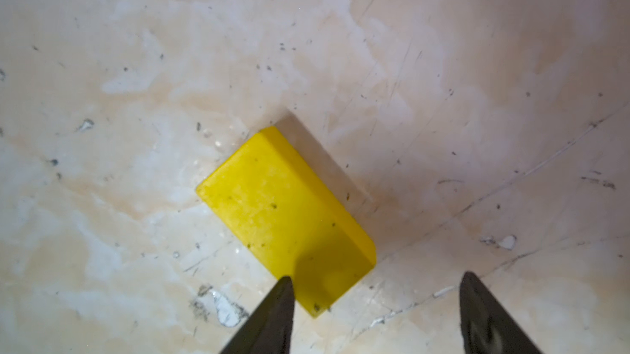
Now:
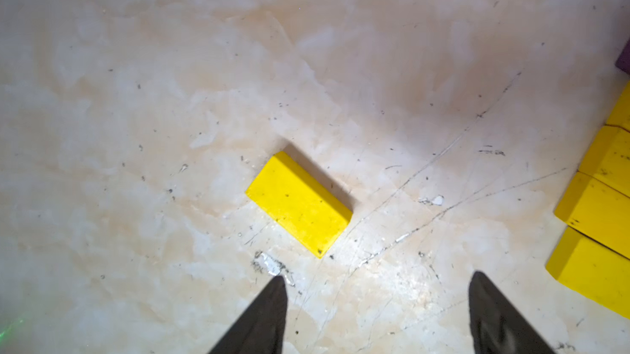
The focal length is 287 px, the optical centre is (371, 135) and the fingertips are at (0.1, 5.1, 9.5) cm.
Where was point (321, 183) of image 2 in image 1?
[332, 192]
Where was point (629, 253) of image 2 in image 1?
out of view
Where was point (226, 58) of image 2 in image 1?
out of view
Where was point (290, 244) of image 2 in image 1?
[263, 281]
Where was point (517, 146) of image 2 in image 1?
out of view
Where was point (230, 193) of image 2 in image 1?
[168, 184]
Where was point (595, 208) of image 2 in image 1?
out of view
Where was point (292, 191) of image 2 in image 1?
[285, 201]
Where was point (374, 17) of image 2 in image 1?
out of view
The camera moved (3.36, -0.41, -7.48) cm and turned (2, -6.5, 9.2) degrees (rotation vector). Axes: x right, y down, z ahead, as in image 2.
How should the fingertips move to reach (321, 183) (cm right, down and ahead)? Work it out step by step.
Same point in image 1: (332, 192)
Lens distortion: small
With the camera's turn undone = (332, 192) rotated by (-2, 6.5, -9.2) degrees = (375, 205)
Disparity in x = 375 − 321 = 54 px
Pixels from centre = 375 − 371 = 4 px
Depth = (focal length × move right − pixels from centre × move ahead) ÷ disparity = (287 × 3.36 − 4 × (-7.48)) ÷ 54 = (964.32 − (-29.92)) ÷ 54 = 994.24 ÷ 54 = 18.4 cm
Right of the camera ≈ -3.2 cm
Down from the camera ≈ 2.9 cm
Offset = (right, down, depth) − fingertips = (-3.2, 2.9, 18.4) − (0.1, 5.1, 9.5) = (-3.3, -2.2, 8.9) cm
Between the fingers? no
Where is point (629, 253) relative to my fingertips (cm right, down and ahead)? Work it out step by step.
Same point in image 1: out of view, so can't triangulate
Depth ≈ 17.3 cm
Right of the camera ≈ 15.6 cm
Down from the camera ≈ 6.7 cm
Offset = (right, down, depth) − fingertips = (15.6, 6.7, 17.3) − (0.1, 5.1, 9.5) = (15.5, 1.6, 7.8) cm
Between the fingers? no
